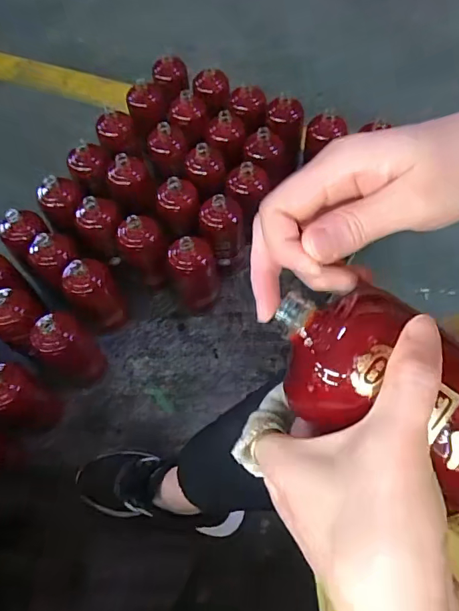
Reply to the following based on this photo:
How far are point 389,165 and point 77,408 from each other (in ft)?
2.390

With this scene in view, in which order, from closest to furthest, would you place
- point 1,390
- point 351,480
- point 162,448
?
point 351,480
point 1,390
point 162,448

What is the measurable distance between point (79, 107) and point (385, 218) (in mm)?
1521

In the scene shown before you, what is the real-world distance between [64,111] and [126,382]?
1.053 metres

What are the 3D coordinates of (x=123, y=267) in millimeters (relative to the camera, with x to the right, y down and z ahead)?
(-215, -78, 904)

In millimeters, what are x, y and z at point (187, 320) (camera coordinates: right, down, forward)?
(-83, 30, 886)

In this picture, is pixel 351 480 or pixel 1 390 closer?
pixel 351 480

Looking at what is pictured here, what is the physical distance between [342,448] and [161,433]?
0.635 metres

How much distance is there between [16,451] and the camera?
2.404 feet

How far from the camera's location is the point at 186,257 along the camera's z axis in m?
0.761

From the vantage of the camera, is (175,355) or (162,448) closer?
(162,448)

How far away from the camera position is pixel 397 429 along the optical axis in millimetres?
176

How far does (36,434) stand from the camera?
29.74 inches

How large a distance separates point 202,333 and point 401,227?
2.232ft

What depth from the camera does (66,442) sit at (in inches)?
29.94

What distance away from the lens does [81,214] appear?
0.825m

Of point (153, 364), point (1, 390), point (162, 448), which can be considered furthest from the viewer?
point (153, 364)

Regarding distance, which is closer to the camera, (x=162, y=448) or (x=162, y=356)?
(x=162, y=448)

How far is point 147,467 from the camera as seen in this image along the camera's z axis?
0.669 m

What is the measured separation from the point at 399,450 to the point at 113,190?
2.930ft

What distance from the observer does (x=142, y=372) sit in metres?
0.842

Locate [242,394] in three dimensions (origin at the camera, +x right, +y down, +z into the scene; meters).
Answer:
(0.023, 0.158, 0.790)

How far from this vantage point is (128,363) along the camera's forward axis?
851 millimetres
